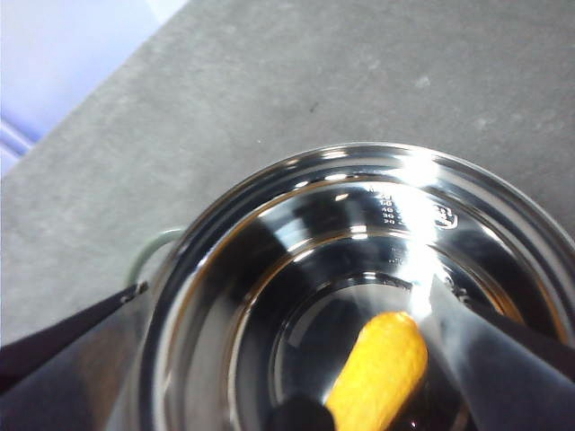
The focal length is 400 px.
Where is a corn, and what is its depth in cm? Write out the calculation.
Position in the image: (384, 368)
Opposite edges: (348, 360), (411, 391)
Span in the image = √((411 − 348)² + (391 − 360)²) = 70 px
Physical span ≈ 3.8 cm
Depth = focal length × physical span / span in the image = 400 × 3.8 / 70 = 21.7 cm
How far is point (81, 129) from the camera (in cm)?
55.9
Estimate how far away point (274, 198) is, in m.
0.258
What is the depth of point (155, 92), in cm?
55.0
